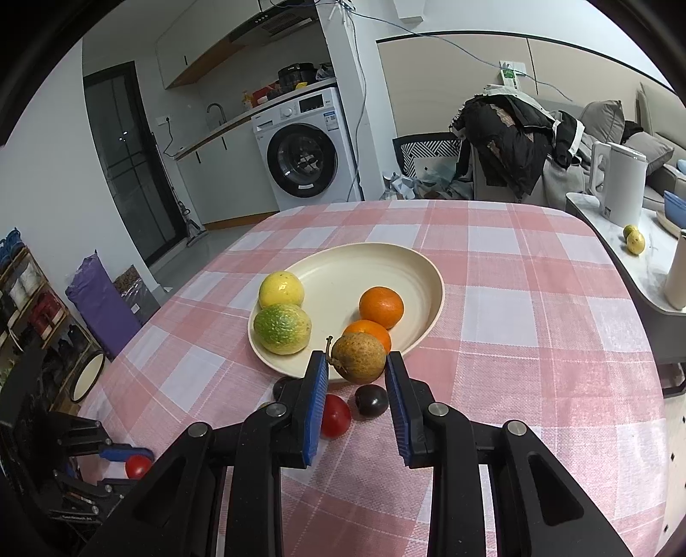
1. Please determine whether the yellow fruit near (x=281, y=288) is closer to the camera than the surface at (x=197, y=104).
yes
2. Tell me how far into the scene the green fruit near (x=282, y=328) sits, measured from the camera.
around 22.2 centimetres
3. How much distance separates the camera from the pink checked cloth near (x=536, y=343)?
around 19.3 centimetres
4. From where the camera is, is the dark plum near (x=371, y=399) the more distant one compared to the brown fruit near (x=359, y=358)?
yes
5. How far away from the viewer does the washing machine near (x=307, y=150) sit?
around 149.3 centimetres
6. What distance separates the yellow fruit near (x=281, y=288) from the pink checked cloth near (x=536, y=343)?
around 25.6 centimetres
